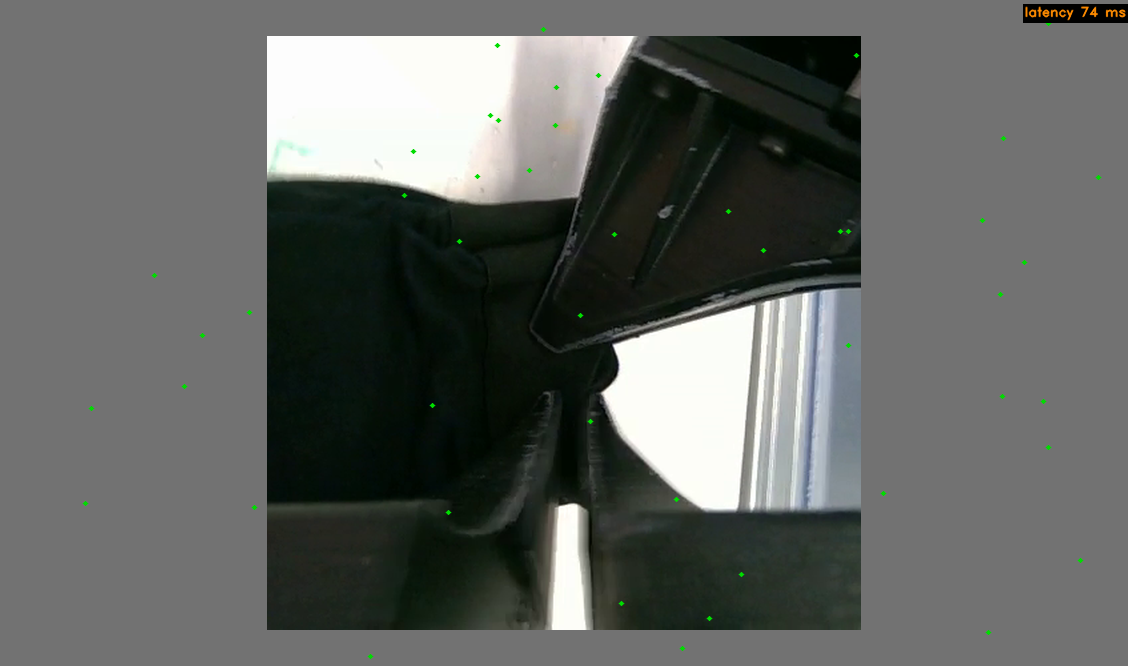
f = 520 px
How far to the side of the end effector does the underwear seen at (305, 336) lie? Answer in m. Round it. 0.06 to the left
